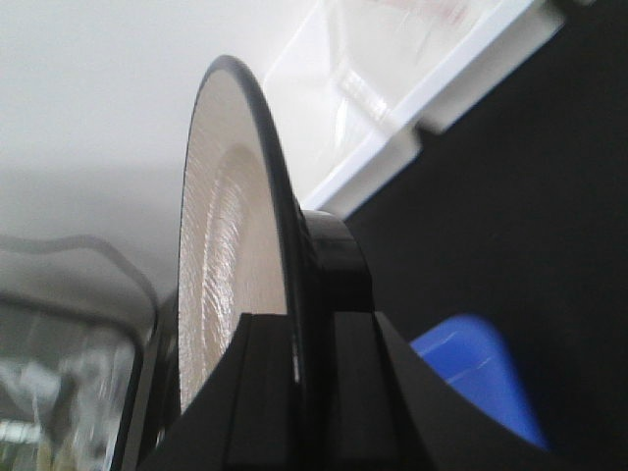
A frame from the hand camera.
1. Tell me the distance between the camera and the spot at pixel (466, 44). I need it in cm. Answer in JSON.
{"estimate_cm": 39.7}
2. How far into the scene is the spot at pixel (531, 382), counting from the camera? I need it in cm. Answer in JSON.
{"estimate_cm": 31.2}
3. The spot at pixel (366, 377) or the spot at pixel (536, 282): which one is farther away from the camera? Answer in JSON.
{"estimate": "spot at pixel (536, 282)"}
